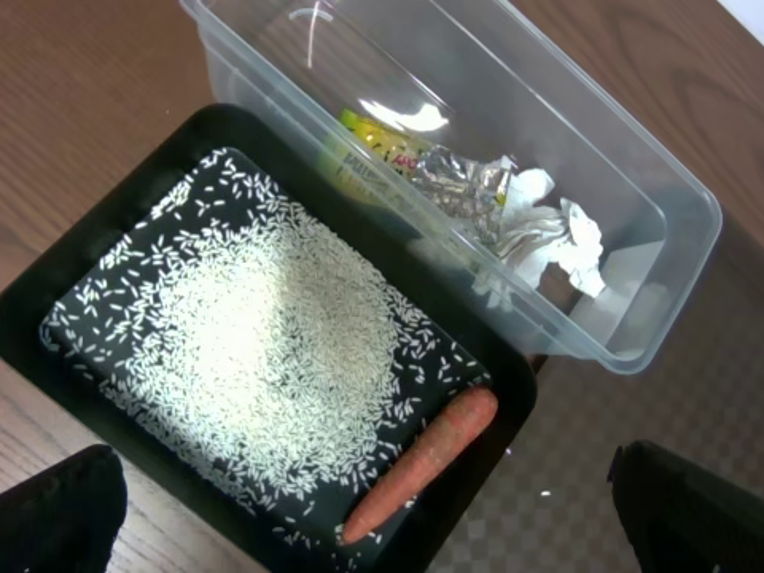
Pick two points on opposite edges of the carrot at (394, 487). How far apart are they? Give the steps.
Real size ≈ 12.8 cm
Edge pixels: (342, 541), (490, 392)
Size in pixels = √((490 − 342)² + (541 − 392)²) = 210 px
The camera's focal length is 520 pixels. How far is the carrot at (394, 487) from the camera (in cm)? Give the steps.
Distance = focal length × real size ÷ size in pixels = 520 × 12.8 ÷ 210 = 31.7 cm
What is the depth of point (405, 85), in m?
0.38
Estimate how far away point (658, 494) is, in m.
0.08
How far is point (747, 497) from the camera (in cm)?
7.0
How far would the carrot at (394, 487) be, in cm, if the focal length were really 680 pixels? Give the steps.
Distance = focal length × real size ÷ size in pixels = 680 × 12.8 ÷ 210 = 41.4 cm
